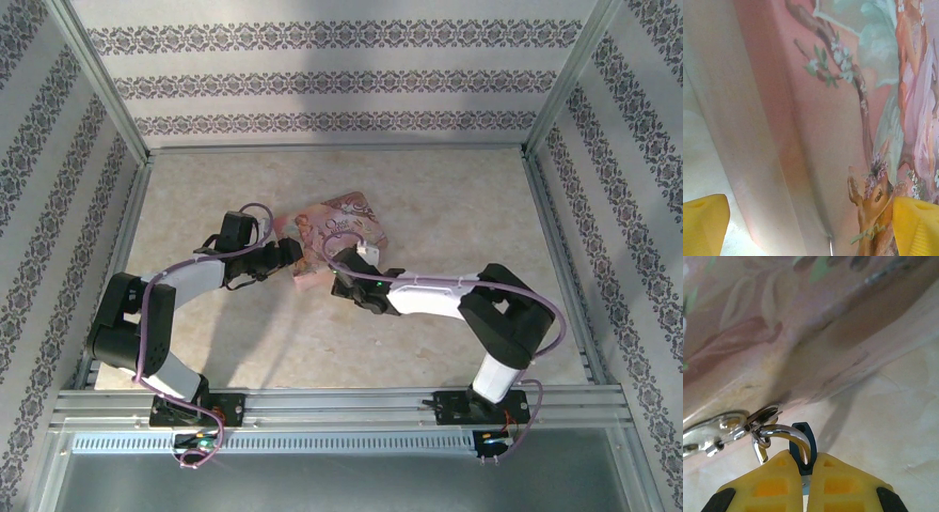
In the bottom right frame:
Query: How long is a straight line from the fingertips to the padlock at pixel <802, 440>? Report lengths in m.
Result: 0.021
